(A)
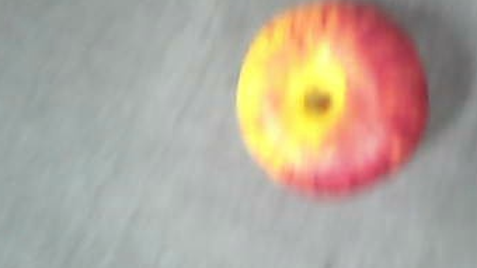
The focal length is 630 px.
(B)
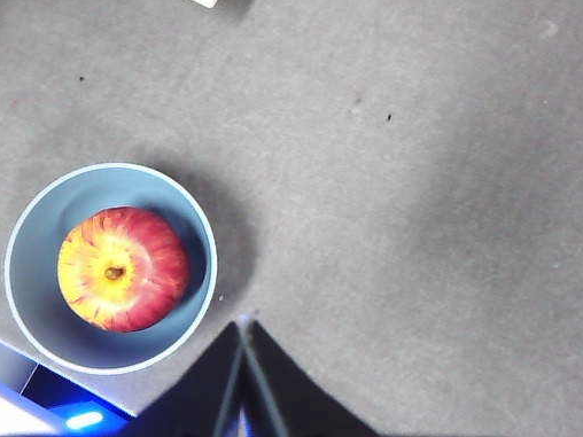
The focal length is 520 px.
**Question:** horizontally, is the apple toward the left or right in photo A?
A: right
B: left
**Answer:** A

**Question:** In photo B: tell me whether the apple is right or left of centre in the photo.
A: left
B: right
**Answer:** A

